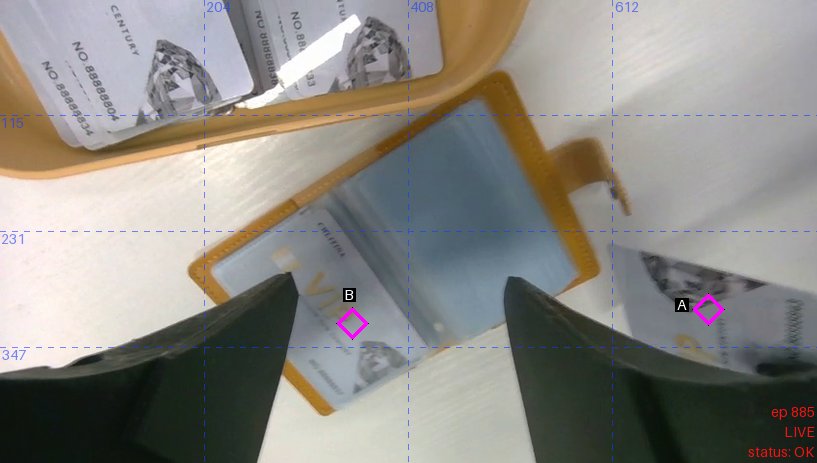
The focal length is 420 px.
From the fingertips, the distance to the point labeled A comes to 9.5 cm.
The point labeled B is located 5.6 cm from the end effector's fingertips.
